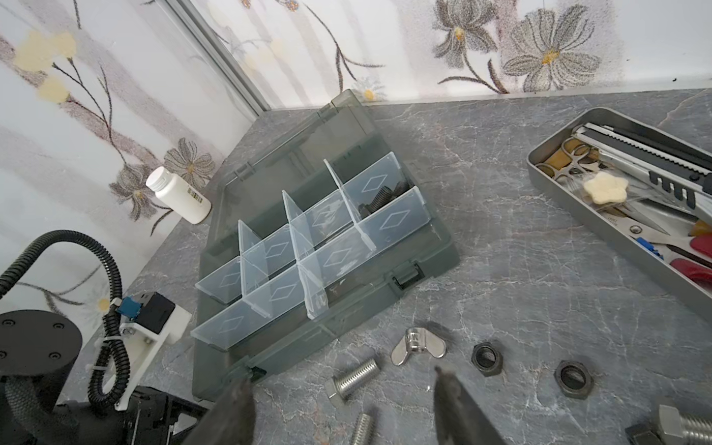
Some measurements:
- Can you tell if the spot at pixel (x=647, y=351) is more than 23 inches away from the camera?
1. No
2. Yes
- 1.
- Can you tell if the spot at pixel (x=501, y=222) is more than 30 inches away from the camera?
1. Yes
2. No
- 2.
- Can you tell if the spot at pixel (x=24, y=63) is more than 44 inches away from the camera?
1. No
2. Yes
- 1.
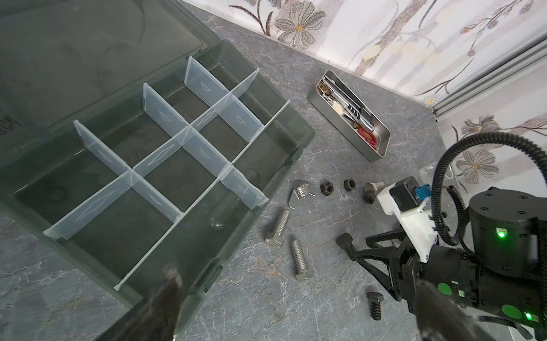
- Can you tell if the spot at pixel (x=500, y=99) is more than 18 inches away from the camera?
1. No
2. Yes
- 2.
- Can you tell if the spot at pixel (x=227, y=103) is more than 7 inches away from the camera?
1. No
2. Yes
- 2.
- Can you tell if the spot at pixel (x=95, y=191) is more than 20 inches away from the camera?
1. No
2. Yes
- 1.
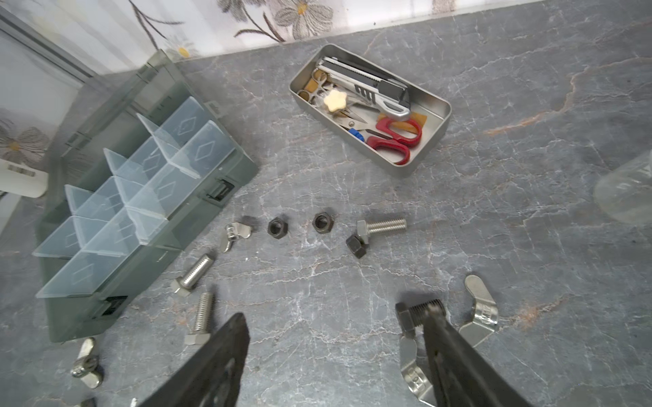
- Can you tell if the spot at pixel (x=417, y=78) is more than 20 inches away from the camera?
1. Yes
2. No
- 2.
- Can you tell if the spot at pixel (x=148, y=311) is more than 20 inches away from the camera?
1. No
2. Yes
- 1.
- Can you tell if the spot at pixel (x=325, y=35) is more than 9.7 inches away from the camera?
1. No
2. Yes
- 2.
